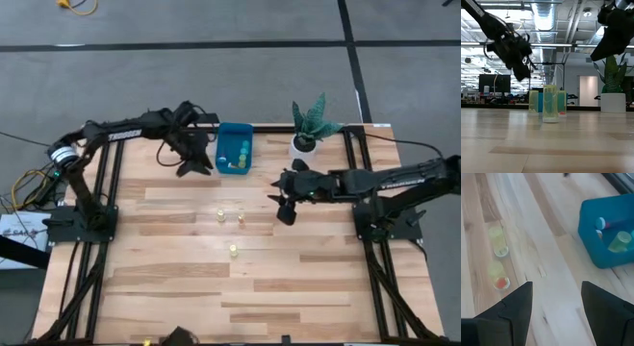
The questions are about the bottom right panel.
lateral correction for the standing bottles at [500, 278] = left
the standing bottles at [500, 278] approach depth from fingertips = 144 mm
